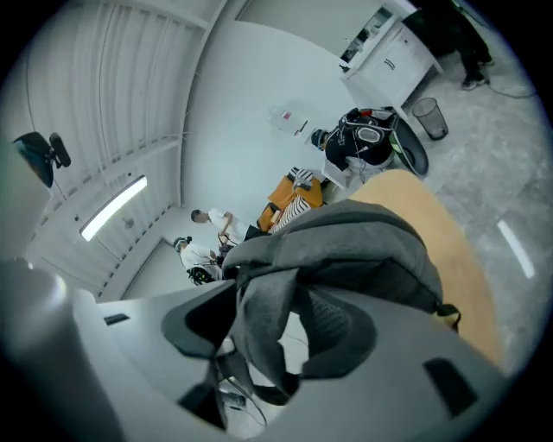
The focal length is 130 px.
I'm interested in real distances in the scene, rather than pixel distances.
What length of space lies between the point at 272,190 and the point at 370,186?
1812mm

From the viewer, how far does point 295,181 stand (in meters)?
1.558

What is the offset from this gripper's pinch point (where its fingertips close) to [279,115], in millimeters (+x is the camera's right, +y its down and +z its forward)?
(106, -1281, 1161)

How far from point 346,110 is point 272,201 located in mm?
1664

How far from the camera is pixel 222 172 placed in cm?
219.9

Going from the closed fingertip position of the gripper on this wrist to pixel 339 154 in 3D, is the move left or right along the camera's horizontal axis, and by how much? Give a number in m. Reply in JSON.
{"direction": "right", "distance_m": 0.564}

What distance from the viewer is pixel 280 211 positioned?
212.9 centimetres

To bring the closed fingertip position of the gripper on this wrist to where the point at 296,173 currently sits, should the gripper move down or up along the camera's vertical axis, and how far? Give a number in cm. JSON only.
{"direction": "up", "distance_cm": 75.6}

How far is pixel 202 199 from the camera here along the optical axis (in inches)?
108.75

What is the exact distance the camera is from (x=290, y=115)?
4.110 feet

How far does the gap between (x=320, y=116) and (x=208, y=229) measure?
10.440ft

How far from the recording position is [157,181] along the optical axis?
6.394 feet

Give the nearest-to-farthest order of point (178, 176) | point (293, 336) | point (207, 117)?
point (293, 336) → point (207, 117) → point (178, 176)

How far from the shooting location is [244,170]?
209.3cm

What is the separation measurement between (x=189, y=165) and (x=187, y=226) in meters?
1.452

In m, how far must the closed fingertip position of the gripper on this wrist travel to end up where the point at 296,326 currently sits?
1.399

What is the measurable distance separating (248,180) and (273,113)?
1.169m

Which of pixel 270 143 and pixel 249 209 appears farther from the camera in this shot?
pixel 249 209

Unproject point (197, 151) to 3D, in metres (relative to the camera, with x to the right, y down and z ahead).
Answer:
(-1.310, -1.247, 1.993)

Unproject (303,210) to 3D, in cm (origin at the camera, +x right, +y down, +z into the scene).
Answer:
(40.8, -13.8, 159.9)

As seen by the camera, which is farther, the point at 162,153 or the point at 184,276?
the point at 184,276

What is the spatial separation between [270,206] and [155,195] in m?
2.305

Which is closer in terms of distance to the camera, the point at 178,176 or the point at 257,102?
the point at 257,102

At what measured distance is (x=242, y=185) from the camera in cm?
230.3

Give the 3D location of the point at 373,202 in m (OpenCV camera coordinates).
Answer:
(0.447, -0.082, 0.481)

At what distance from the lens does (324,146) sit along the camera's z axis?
3.449 ft

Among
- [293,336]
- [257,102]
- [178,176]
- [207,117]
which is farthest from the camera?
[178,176]
